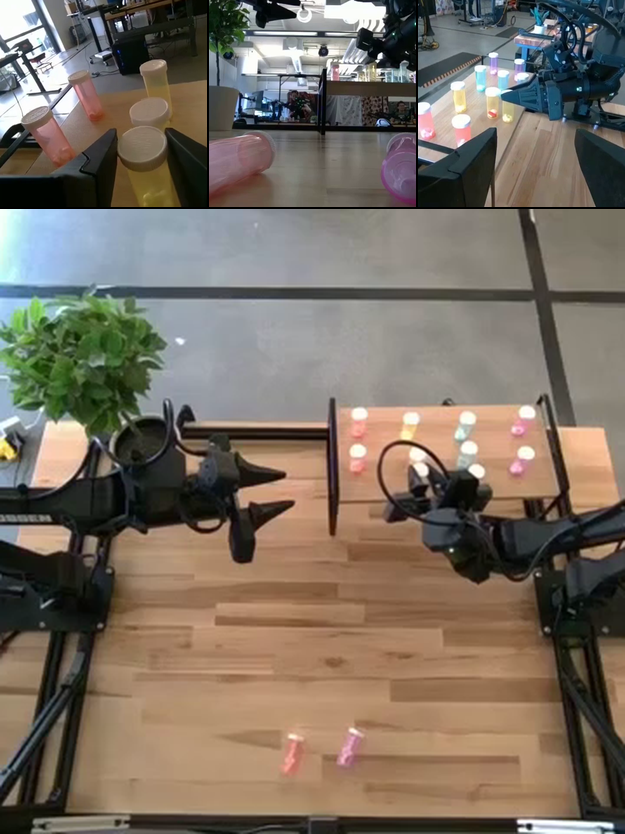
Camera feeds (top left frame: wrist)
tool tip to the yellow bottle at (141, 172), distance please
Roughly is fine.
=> approx. 2 cm
